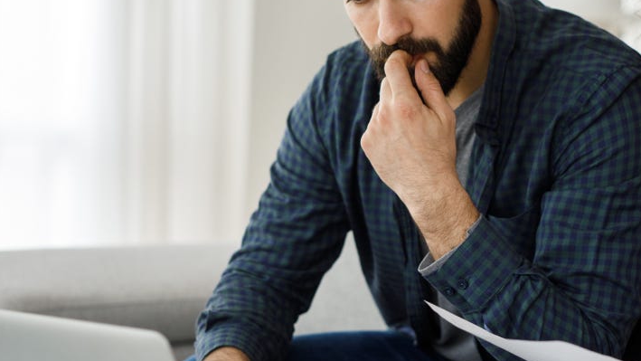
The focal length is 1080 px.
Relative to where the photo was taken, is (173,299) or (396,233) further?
(173,299)

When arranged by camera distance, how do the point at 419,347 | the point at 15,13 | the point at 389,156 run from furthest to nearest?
the point at 15,13, the point at 419,347, the point at 389,156

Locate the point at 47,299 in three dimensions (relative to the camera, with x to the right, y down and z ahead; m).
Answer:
(-0.43, 0.19, 1.73)

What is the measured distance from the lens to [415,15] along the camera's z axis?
1405 millimetres

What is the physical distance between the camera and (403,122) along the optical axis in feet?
4.32

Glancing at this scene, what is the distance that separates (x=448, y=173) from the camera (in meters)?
1.28

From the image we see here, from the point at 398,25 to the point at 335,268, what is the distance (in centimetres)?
64

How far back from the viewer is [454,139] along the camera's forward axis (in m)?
1.32

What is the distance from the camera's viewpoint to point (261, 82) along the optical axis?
10.7 ft

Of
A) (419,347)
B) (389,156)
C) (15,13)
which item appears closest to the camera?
(389,156)

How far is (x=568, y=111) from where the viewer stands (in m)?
1.37

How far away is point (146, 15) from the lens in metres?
3.06

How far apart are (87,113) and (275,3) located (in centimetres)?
66

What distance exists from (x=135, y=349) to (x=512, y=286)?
0.55 meters

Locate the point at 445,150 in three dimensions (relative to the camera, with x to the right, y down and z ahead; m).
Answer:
(0.15, -0.04, 1.30)

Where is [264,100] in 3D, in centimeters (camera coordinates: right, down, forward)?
(-17, -24, 328)

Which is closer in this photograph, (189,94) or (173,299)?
(173,299)

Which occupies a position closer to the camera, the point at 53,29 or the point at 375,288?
the point at 375,288

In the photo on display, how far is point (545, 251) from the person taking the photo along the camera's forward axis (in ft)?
4.27

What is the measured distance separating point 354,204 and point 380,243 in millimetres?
69

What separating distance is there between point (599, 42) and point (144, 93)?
6.14ft

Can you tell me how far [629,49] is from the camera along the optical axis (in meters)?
1.40

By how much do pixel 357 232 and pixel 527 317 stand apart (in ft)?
1.39
